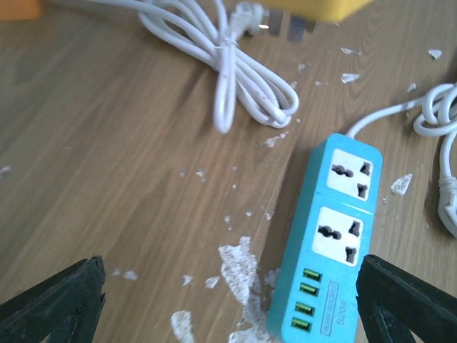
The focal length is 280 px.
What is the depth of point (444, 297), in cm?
6.4
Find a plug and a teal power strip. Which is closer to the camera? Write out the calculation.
Plug: at (448, 184), depth ≈ 24.6 cm
Teal power strip: at (313, 309), depth ≈ 18.0 cm
Depths: 18.0 < 24.6
Answer: teal power strip
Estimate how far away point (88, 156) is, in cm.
21.9
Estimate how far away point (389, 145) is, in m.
0.265
